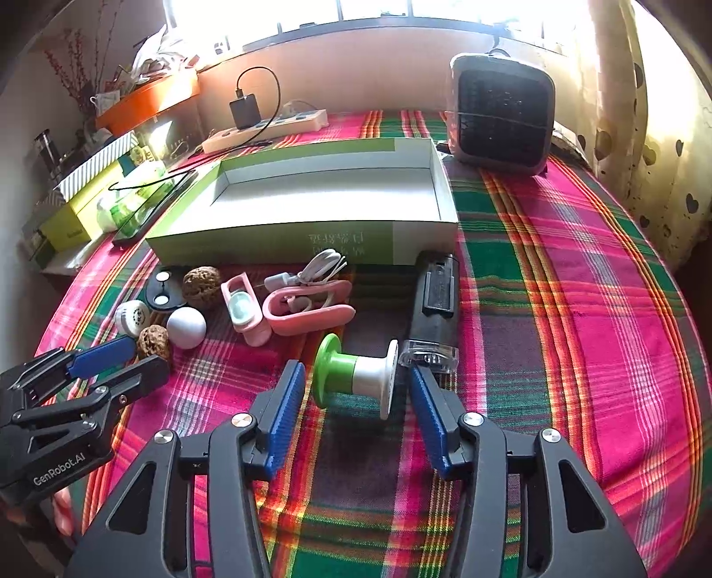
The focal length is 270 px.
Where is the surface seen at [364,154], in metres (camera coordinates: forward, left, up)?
(0.250, -0.010, 0.145)

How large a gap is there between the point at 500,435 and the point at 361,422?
0.066 metres

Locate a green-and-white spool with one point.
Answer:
[356,378]

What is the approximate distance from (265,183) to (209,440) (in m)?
0.271

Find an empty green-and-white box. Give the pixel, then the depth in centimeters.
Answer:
(329,200), 23.1 centimeters

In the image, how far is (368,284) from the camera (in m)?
0.167

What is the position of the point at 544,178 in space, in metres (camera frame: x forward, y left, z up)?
(0.244, -0.225, 0.143)

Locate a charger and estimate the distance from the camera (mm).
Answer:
[244, 112], 395 mm

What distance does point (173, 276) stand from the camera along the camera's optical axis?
0.569ft

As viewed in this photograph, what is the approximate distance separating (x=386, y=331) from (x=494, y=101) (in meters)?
0.243

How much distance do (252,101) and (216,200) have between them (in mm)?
295

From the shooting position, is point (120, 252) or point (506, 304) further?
point (120, 252)

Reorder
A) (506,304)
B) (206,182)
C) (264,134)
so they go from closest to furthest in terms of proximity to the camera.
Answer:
(506,304), (206,182), (264,134)

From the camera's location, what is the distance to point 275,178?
0.276 meters

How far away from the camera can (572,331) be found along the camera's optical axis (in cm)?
12.6

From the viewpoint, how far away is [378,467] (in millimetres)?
102

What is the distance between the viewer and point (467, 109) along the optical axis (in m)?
0.207

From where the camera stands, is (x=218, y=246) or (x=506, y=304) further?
(x=218, y=246)

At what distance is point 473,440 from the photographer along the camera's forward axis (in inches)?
2.69

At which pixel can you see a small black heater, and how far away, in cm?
[503,116], 19.4 cm

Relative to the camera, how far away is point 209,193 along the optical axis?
25.8 cm
